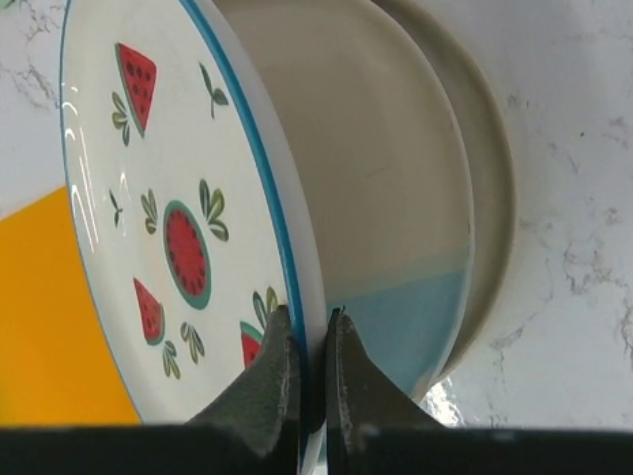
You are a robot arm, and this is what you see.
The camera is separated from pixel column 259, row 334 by 0.173 metres.
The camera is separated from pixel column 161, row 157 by 0.204 metres.
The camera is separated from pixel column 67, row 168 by 0.266 metres.
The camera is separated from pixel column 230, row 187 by 0.168 metres.
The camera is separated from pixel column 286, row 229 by 0.117 metres.
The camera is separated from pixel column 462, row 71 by 0.215 metres.
